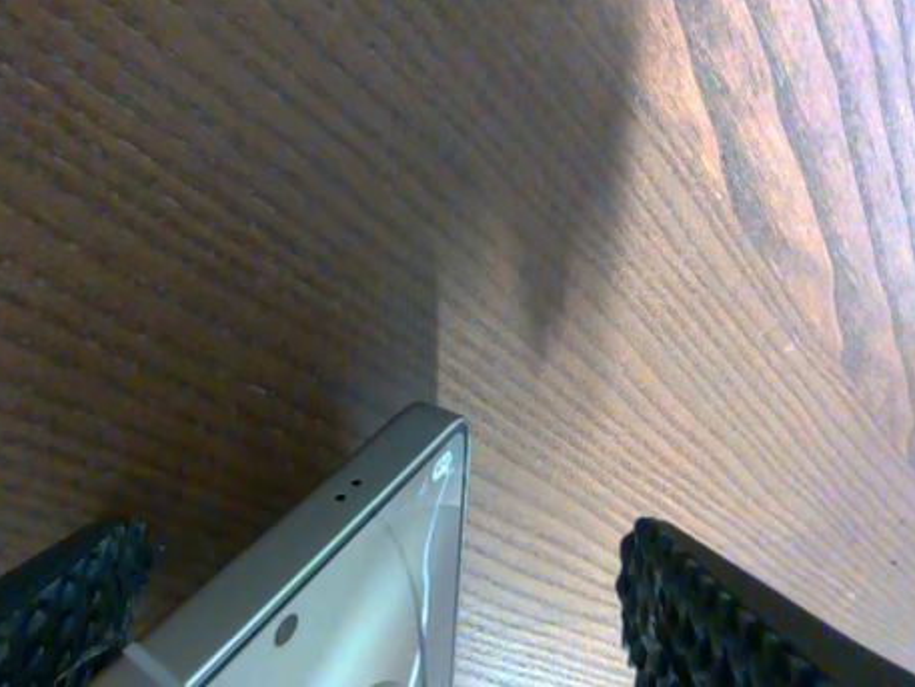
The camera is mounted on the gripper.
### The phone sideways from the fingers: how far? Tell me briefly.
0.5 cm left.

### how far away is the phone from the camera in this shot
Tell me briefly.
8.0 cm from the camera.

